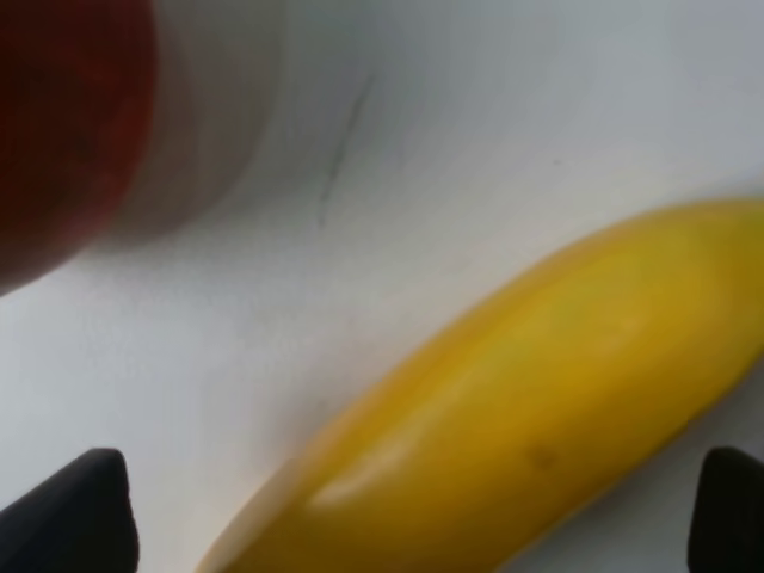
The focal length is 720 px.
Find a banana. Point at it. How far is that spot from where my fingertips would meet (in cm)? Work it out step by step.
Where the fingertips would meet: pixel (408, 476), depth ≈ 12.0 cm
Banana: pixel (510, 423), depth ≈ 10.6 cm
Ahead = object depth - fingertip depth = 10.6 - 12.0 = -1.4 cm
Right of the fingertips ≈ 1.4 cm
Down from the fingertips ≈ -1.1 cm
Total distance = √(ahead² + right² + down²) = √((-1.4)² + 1.4² + (-1.1)²) = 2.3 cm
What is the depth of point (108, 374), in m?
0.155
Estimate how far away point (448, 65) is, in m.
0.137
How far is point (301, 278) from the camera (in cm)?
14.6
